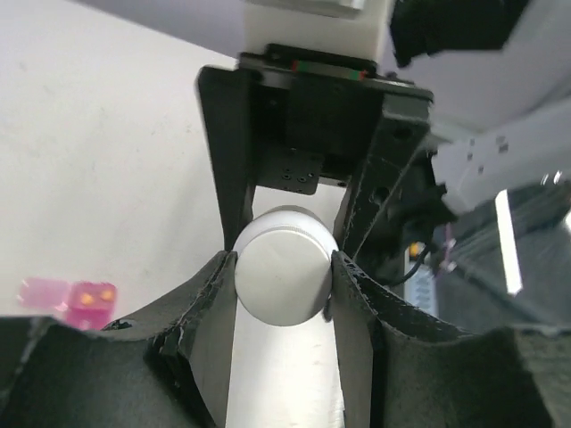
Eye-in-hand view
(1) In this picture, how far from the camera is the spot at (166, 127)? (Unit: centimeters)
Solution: 48.6 cm
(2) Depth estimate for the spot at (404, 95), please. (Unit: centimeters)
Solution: 14.3 cm
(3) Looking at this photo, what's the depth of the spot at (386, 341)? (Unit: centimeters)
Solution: 6.5 cm
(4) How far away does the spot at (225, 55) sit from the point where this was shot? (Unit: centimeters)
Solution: 58.4 cm
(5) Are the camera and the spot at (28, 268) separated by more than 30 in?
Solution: nope
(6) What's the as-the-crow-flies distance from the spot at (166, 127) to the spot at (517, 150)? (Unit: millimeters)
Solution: 419 mm
